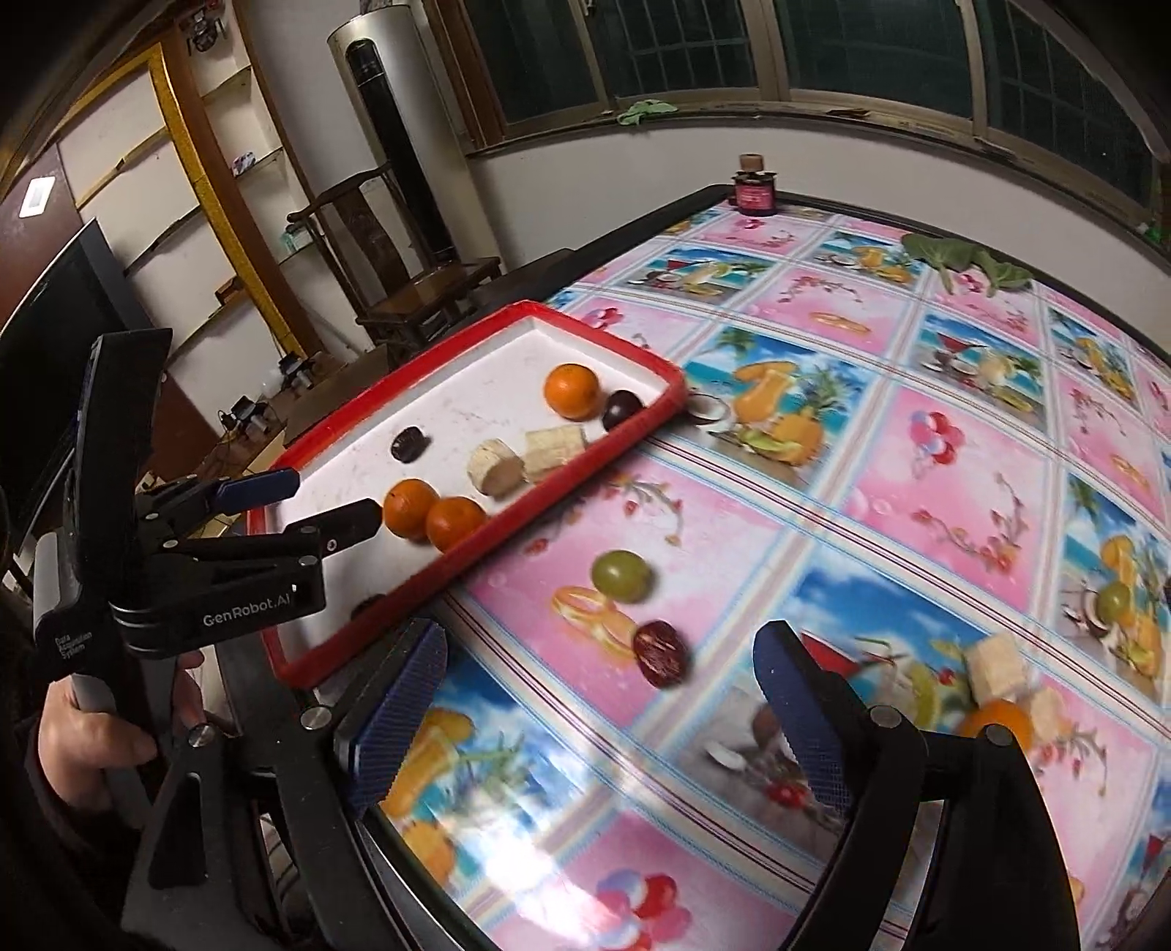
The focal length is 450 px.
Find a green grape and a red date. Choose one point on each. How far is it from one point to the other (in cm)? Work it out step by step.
Green grape: pixel (620, 576), depth ≈ 20.1 cm
Red date: pixel (661, 653), depth ≈ 17.6 cm
Difference across the image ≈ 3.2 cm
Depth difference = 20.1 - 17.6 = 2.5 cm
Total distance = √(difference across the image² + depth difference²) = √(3.2² + 2.5²) = 4.1 cm
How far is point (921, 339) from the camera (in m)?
0.281
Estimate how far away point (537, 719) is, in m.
0.183
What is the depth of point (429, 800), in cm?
16.3
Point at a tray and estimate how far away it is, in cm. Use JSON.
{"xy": [513, 527], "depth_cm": 23.4}
